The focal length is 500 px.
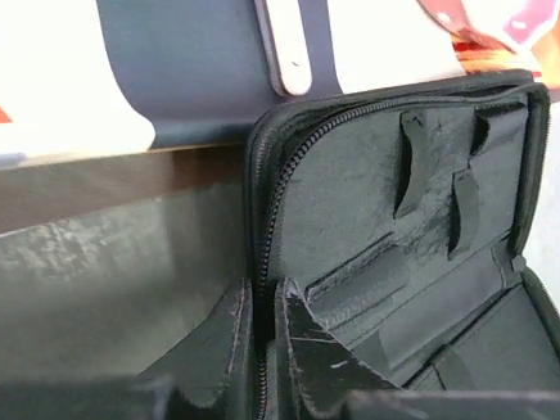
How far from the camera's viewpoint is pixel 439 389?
33 millimetres

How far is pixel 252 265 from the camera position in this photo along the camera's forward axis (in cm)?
13.6

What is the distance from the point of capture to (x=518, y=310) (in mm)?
299

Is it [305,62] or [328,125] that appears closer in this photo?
[328,125]

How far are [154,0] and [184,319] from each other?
88mm

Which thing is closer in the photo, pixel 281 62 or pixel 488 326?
pixel 281 62

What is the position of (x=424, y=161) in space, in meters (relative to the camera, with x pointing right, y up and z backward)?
(0.055, 0.018, -0.194)

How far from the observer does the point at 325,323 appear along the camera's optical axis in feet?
0.545

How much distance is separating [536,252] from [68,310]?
0.318 m

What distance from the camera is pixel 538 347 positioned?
316mm

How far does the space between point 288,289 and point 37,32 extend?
0.282 feet

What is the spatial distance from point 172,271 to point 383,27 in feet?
0.441

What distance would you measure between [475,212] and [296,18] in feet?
0.442

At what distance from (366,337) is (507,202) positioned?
0.134 meters

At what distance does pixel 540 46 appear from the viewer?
0.323 meters

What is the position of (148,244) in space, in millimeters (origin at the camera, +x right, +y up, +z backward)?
(-36, -10, -135)

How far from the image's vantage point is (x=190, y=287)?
0.145 m

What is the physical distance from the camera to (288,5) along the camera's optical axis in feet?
0.525

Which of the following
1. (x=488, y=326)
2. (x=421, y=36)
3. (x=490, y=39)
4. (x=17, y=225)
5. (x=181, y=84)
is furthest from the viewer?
(x=488, y=326)

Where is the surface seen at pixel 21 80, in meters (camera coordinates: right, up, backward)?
(-0.056, 0.028, -0.107)

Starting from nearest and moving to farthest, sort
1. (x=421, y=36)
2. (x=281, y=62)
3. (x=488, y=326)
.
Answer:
(x=281, y=62) < (x=421, y=36) < (x=488, y=326)

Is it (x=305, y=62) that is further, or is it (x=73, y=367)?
(x=305, y=62)

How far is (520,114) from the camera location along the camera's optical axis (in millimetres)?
253
